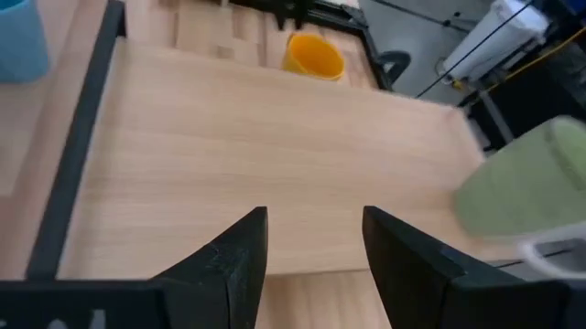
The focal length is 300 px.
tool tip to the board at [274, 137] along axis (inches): 6.0
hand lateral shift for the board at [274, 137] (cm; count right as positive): -2.5
